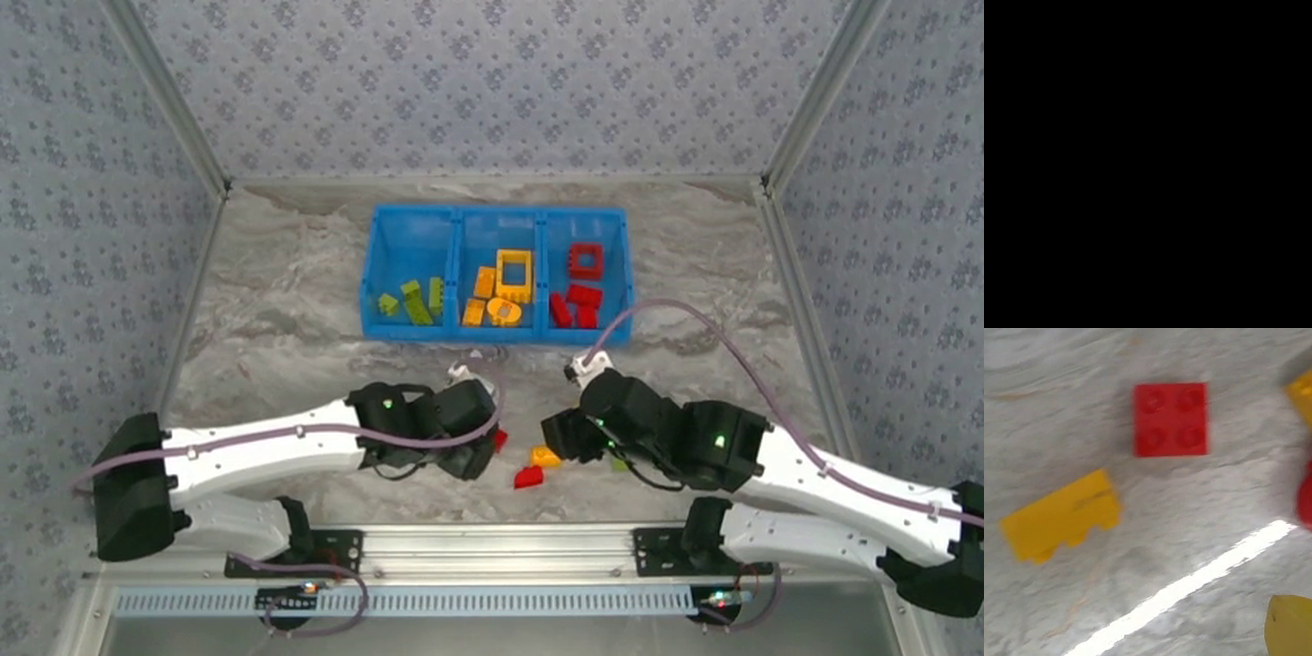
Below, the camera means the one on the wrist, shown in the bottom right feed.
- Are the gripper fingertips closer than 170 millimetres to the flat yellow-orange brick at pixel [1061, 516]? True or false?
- True
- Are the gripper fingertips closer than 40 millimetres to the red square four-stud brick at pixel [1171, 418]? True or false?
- False
